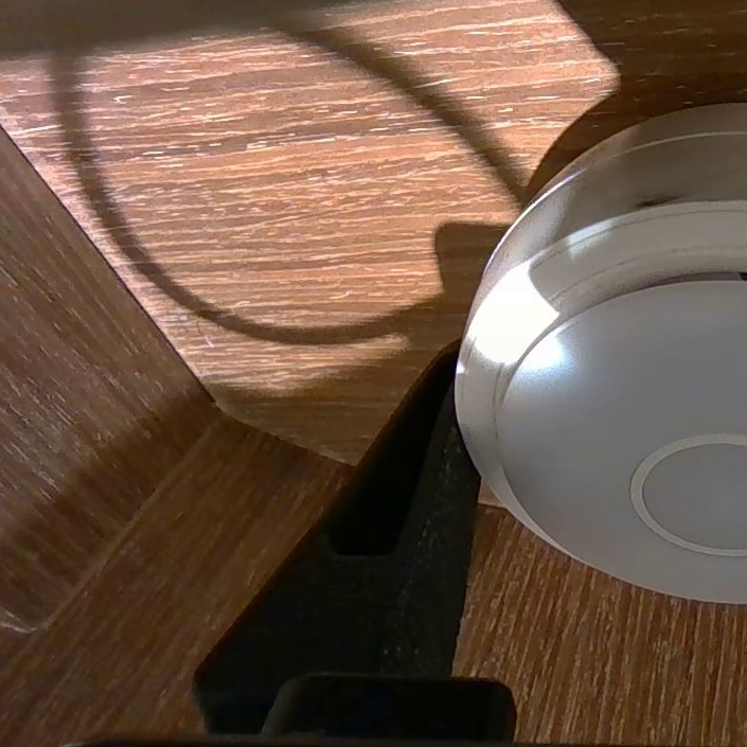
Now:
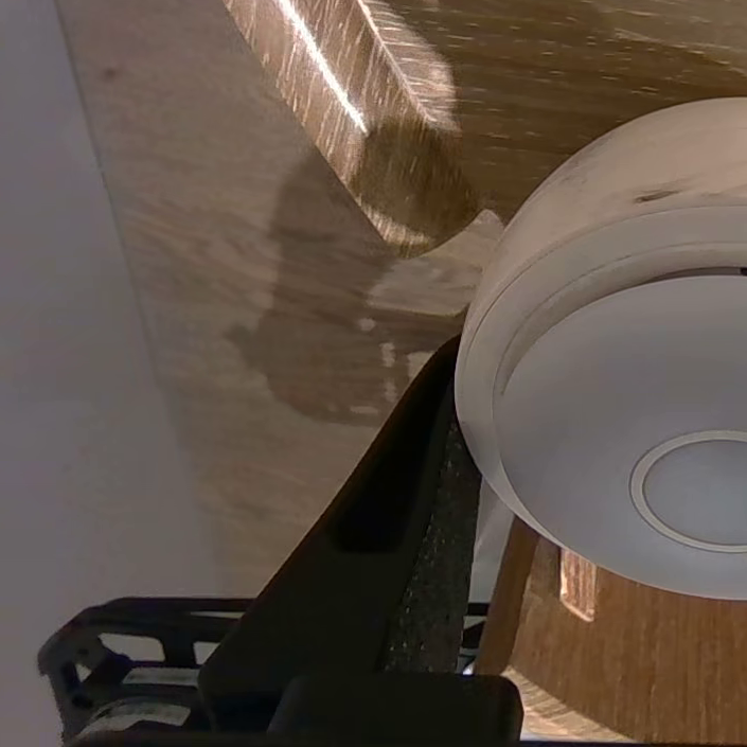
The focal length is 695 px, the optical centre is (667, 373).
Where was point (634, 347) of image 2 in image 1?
moved
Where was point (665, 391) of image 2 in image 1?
moved
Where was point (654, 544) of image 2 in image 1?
moved
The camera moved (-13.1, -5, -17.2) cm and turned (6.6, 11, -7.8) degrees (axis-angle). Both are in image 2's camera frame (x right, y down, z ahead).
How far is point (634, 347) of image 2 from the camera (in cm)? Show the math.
In image 1: it moved, so can't triangulate
Depth: about 9.3 cm
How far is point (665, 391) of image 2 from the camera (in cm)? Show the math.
In image 1: it moved, so can't triangulate
Depth: about 9.7 cm
